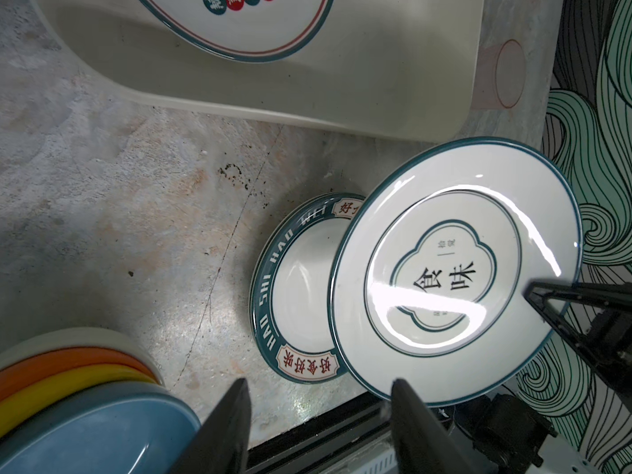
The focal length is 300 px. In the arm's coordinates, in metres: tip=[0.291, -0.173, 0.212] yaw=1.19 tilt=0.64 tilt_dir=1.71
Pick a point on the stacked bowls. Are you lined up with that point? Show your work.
Stacked bowls: pixel (61, 408)
Where the gripper would land, going straight down: (188, 248)
Error right in the picture ≈ -0.078 m
Error up in the picture ≈ -0.039 m
Picture right, in the arm's axes = (cos(yaw), sin(yaw)) = (cos(1.19), sin(1.19)) = (0.372, 0.928)
Picture up, in the arm's axes = (-sin(yaw), cos(yaw)) = (-0.928, 0.372)
Move = error right × picture right + error up × picture up = -0.078 × (0.372, 0.928) + (-0.039) × (-0.928, 0.372) = (0.007, -0.087) m
Target = tip + move = (0.291, -0.173) + (0.007, -0.087) = (0.298, -0.260) m
Distance to move = √(0.007² + (-0.087)²) = 0.087 m
Lined up (within 0.02 m)? 0.087 ≥ 0.02, so no
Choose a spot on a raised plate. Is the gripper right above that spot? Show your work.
Raised plate: pixel (453, 270)
Where the gripper would land, going straight down: (188, 248)
Error right in the picture ≈ 0.162 m
Error up in the picture ≈ -0.006 m
Picture right, in the arm's axes = (cos(yaw), sin(yaw)) = (cos(1.19), sin(1.19)) = (0.372, 0.928)
Picture up, in the arm's axes = (-sin(yaw), cos(yaw)) = (-0.928, 0.372)
Move = error right × picture right + error up × picture up = 0.162 × (0.372, 0.928) + (-0.006) × (-0.928, 0.372) = (0.066, 0.148) m
Target = tip + move = (0.291, -0.173) + (0.066, 0.148) = (0.357, -0.025) m
Distance to move = √(0.066² + 0.148²) = 0.162 m
Lined up (within 0.02 m)? 0.162 ≥ 0.02, so no
